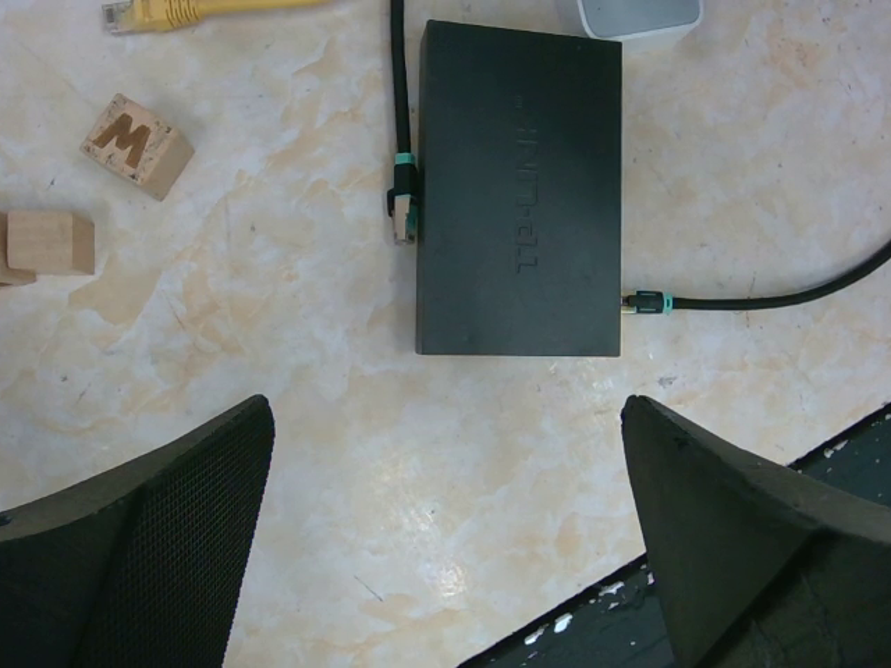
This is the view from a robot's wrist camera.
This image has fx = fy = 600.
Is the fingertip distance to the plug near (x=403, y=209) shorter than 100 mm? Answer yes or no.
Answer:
No
